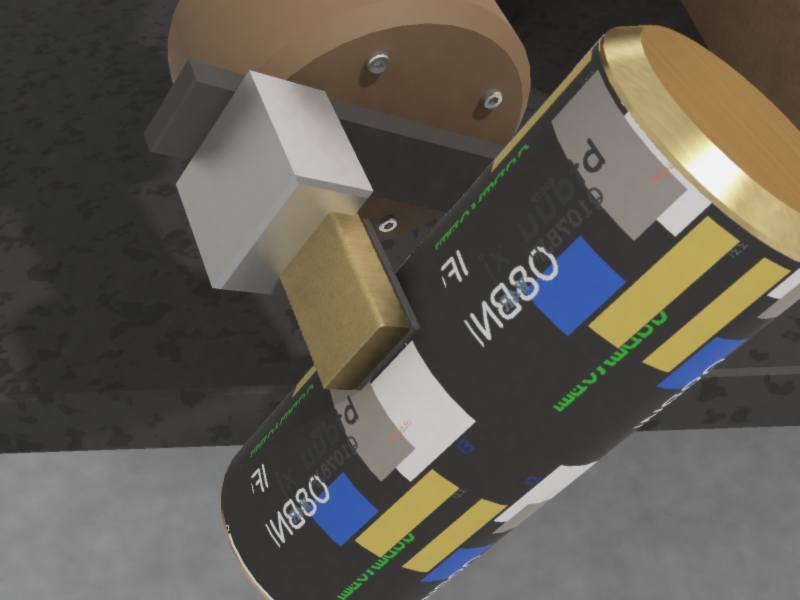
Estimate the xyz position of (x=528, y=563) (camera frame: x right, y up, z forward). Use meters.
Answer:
(0.161, -0.329, 1.283)

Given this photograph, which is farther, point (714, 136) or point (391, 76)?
point (391, 76)

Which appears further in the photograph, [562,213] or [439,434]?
[439,434]

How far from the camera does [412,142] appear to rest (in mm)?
225

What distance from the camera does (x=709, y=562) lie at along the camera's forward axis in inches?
49.99

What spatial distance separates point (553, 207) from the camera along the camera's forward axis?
15.8 centimetres

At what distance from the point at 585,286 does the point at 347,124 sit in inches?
2.98

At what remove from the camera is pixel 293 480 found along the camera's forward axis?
202mm

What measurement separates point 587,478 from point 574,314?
1.274m

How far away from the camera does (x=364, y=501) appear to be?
7.57 inches

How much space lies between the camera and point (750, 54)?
494 millimetres

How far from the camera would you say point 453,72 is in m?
0.221

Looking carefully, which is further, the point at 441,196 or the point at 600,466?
the point at 600,466

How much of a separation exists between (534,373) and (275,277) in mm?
56

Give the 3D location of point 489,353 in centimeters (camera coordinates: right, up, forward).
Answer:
(1.5, -0.9, 16.9)

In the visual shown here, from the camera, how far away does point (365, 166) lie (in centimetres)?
22.5

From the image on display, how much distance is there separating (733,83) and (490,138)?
0.253 ft
